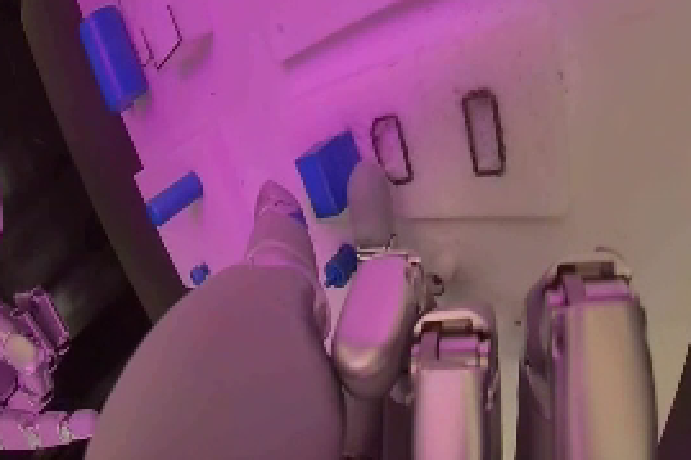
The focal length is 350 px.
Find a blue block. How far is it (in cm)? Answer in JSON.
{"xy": [327, 168], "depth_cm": 12.8}
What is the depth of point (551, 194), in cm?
9.7
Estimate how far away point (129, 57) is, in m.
0.196
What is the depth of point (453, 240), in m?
0.135
